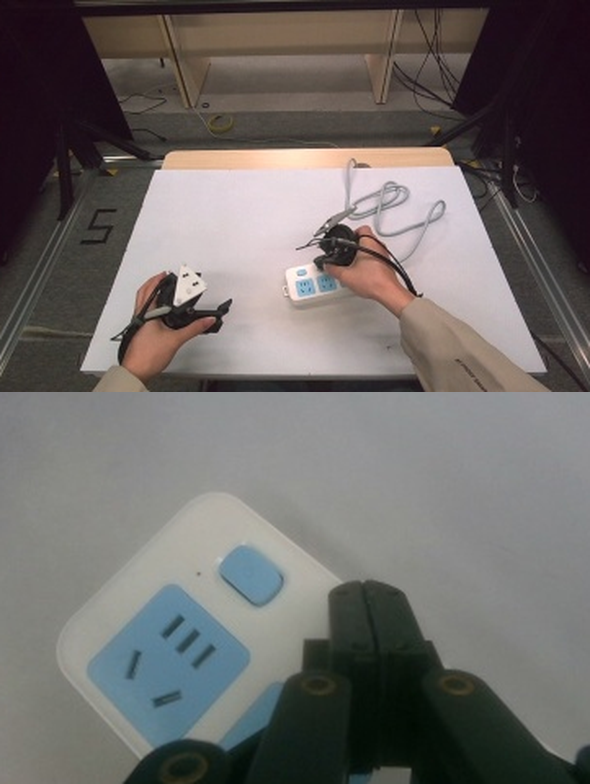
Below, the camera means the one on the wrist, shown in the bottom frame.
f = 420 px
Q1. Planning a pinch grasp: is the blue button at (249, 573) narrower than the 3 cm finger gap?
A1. Yes.

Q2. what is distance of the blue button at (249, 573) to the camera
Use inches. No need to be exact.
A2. Depth: 5 in.

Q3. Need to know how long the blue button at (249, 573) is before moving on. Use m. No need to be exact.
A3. My estimate is 0.02 m.

